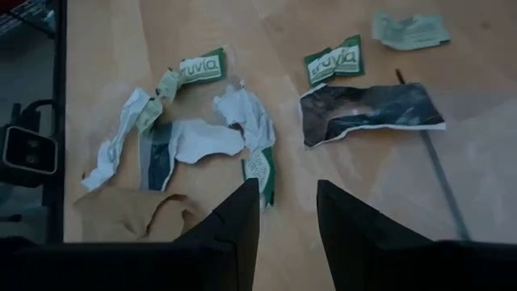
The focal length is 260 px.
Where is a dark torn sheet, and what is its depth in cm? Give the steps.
Pixel: (367, 113)
Endpoints: (301, 118), (431, 99)
Size in the image = √((431 − 301)² + (118 − 99)²) = 131 px
Physical size ≈ 9.4 cm
Distance from the camera = focal length × physical size ÷ size in the image = 260 × 9.4 ÷ 131 = 18.7 cm
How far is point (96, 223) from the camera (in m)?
0.233
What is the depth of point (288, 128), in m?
0.216
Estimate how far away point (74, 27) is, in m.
0.372
